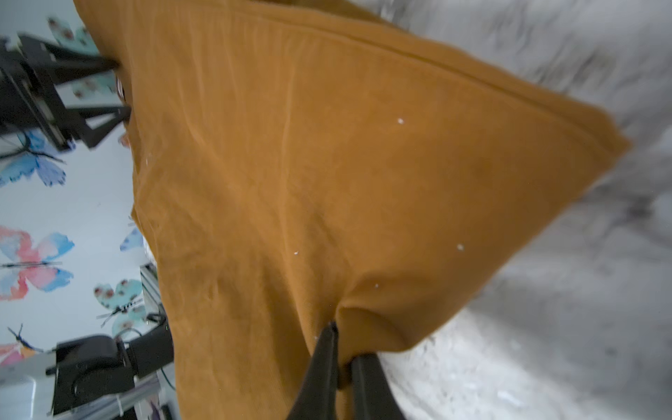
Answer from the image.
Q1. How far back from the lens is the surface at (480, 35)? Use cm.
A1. 8.8 cm, roughly.

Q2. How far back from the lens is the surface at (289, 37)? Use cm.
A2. 9.6 cm, roughly.

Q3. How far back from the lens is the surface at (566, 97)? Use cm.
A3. 7.6 cm, roughly.

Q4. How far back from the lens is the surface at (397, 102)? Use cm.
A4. 8.4 cm, roughly.

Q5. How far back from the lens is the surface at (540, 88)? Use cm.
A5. 7.7 cm, roughly.

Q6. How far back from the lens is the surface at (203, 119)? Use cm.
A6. 16.3 cm, roughly.

